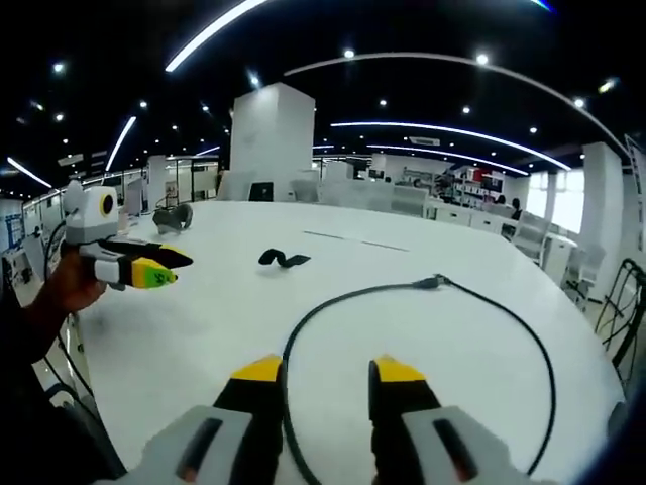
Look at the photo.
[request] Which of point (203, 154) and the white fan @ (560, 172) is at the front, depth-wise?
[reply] no white fan visible
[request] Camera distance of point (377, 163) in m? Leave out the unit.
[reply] 5.88
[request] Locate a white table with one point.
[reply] (201, 333)
